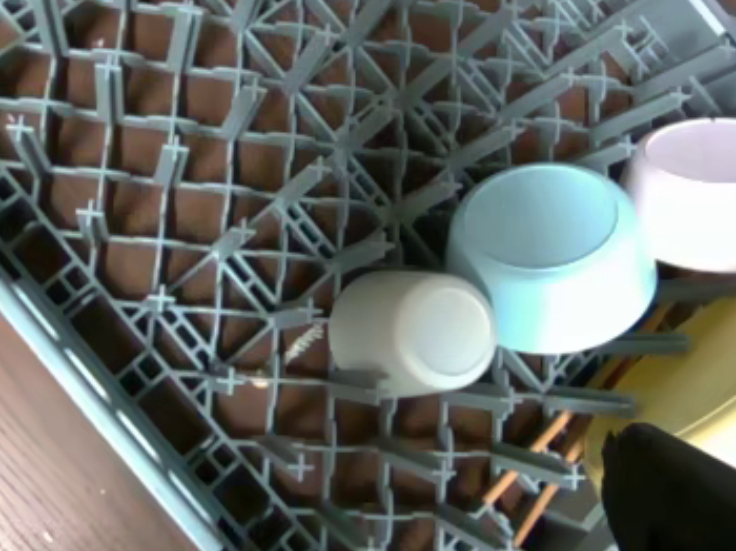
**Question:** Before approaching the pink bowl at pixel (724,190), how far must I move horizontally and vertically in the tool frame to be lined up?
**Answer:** 26 cm to the right, then 8 cm down

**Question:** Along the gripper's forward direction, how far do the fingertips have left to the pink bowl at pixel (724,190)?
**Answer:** Roughly 29 cm

